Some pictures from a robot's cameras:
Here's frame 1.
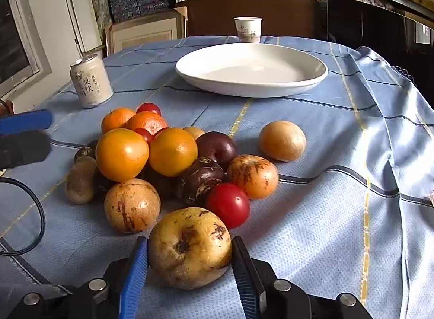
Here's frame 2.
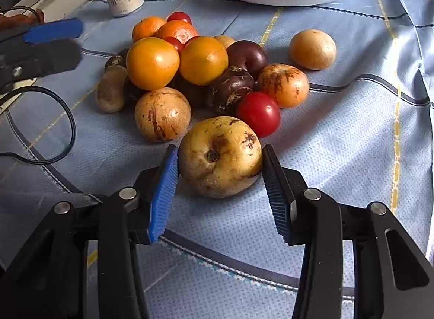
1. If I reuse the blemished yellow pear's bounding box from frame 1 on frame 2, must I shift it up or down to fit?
Up.
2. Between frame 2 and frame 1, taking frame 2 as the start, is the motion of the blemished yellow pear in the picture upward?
No.
